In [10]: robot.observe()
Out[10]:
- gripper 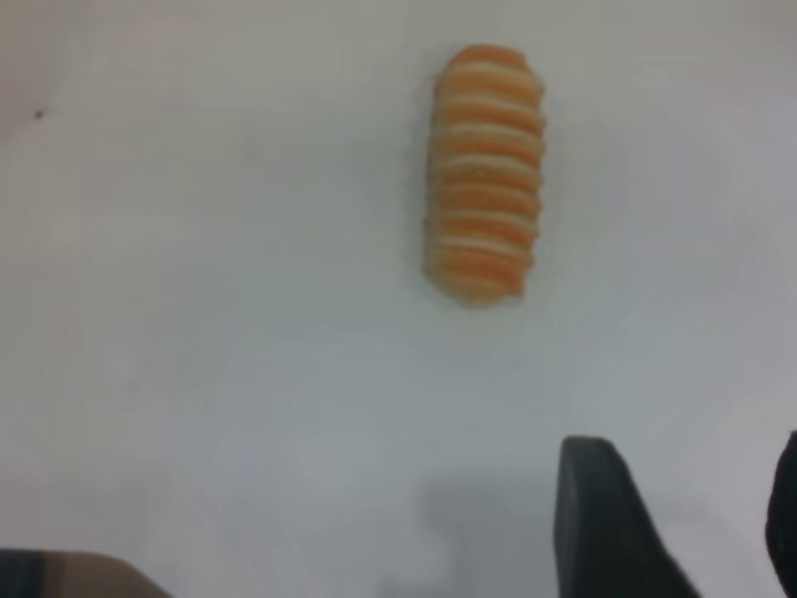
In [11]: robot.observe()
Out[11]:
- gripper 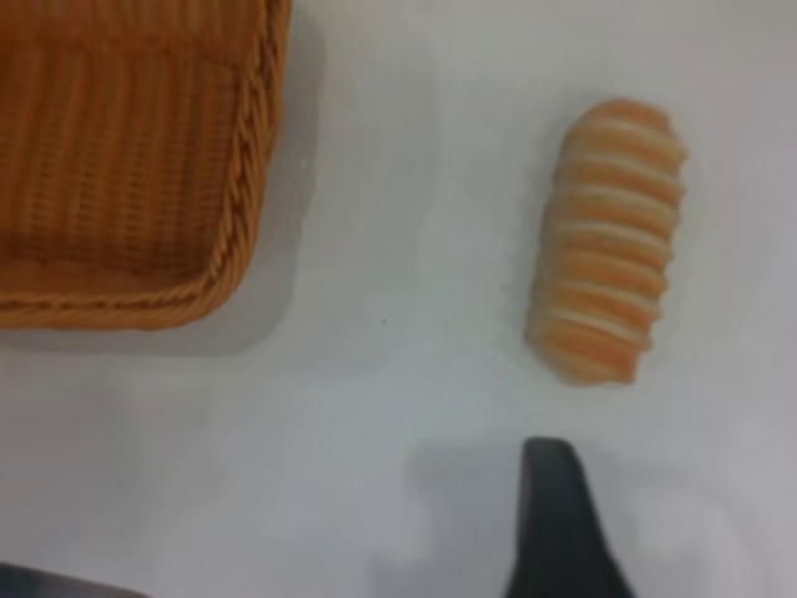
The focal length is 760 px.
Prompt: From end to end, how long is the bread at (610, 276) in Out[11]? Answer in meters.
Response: 0.144 metres

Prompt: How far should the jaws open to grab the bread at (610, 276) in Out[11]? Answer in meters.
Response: 0.062 metres

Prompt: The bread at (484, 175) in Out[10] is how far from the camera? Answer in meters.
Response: 0.392 metres

